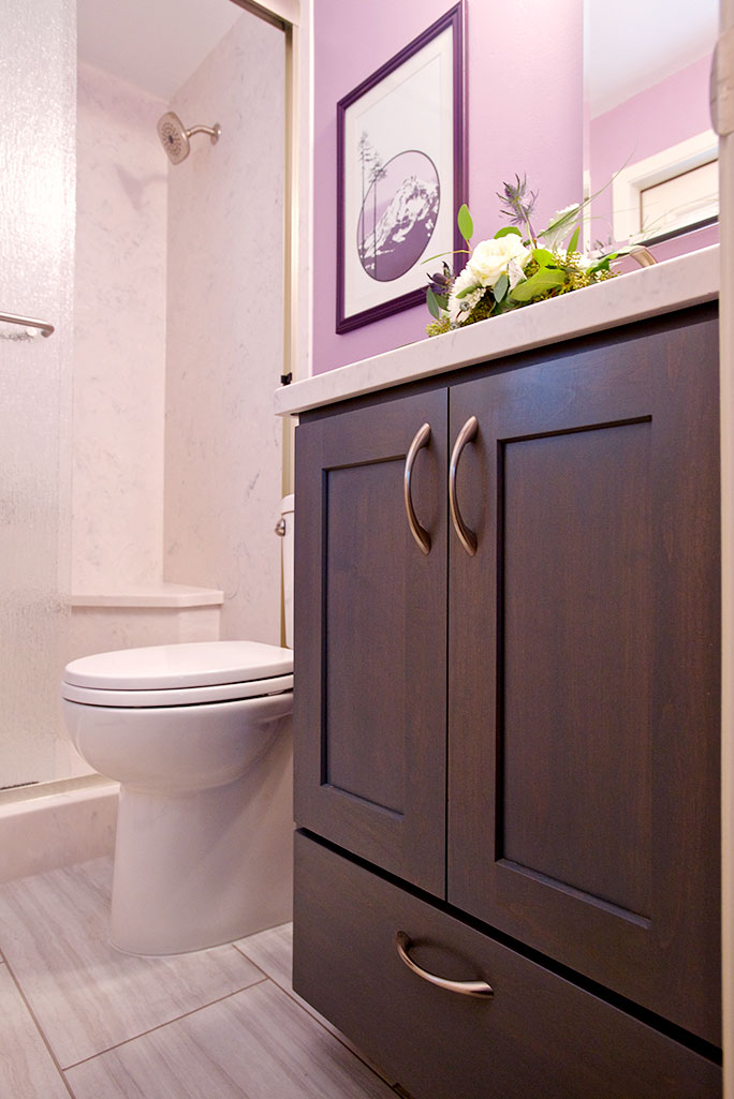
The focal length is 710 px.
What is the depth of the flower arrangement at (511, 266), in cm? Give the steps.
Opposite edges: (429, 313), (619, 250)
Real span ≈ 23.6 cm
Apparent span = sqrt((619 - 429)^2 + (313 - 250)^2) = 200 px
Depth = focal length * real span / apparent span = 710 * 23.6 / 200 = 83.8 cm
